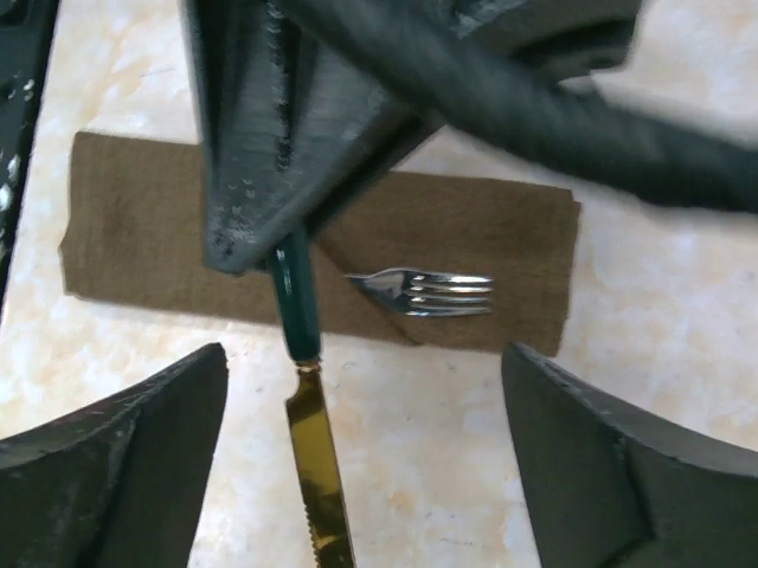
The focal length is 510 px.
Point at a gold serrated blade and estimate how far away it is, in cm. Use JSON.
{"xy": [320, 472], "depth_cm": 14.6}
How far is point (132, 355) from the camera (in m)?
0.258
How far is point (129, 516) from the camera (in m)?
0.088
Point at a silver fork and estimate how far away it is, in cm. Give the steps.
Location: (425, 291)
Opposite edges: (353, 286), (491, 301)
Apparent size = √((491 - 353)² + (301 - 286)²) = 139 px
Actual size ≈ 6.7 cm
Distance = focal length · actual size / apparent size = 510 · 6.7 / 139 = 24.6 cm
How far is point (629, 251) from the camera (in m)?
0.280
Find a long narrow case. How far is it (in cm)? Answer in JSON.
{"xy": [467, 225], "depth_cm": 25.4}
